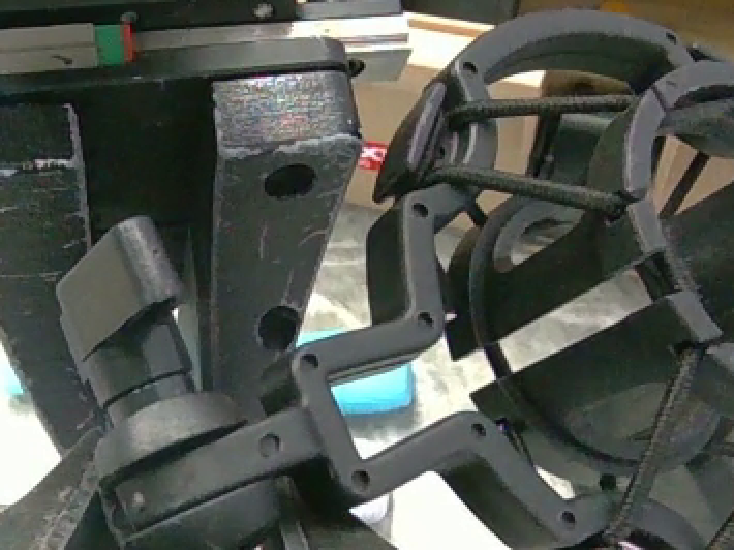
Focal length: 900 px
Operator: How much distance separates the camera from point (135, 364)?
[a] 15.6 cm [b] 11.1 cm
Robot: b
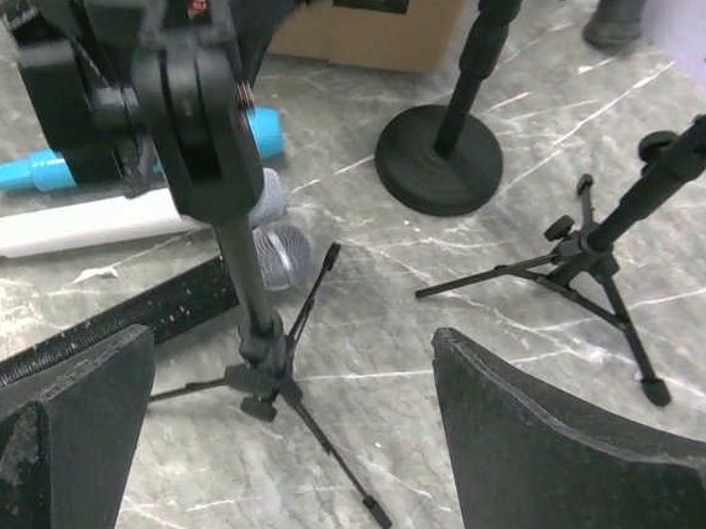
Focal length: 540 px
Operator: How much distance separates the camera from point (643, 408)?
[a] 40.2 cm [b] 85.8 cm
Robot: a
